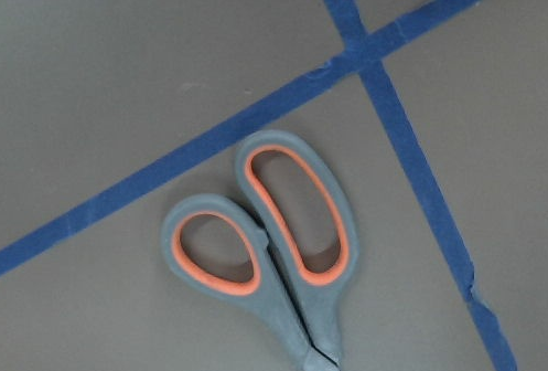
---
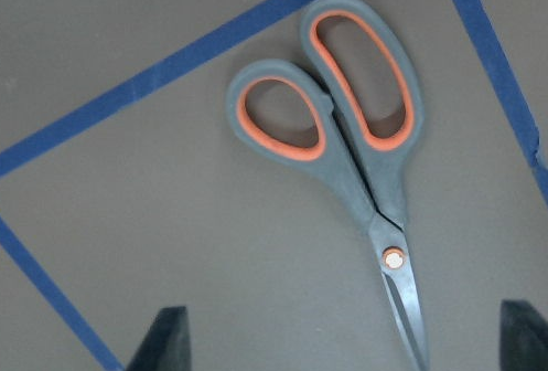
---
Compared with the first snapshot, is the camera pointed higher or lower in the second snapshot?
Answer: lower
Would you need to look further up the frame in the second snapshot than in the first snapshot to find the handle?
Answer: yes
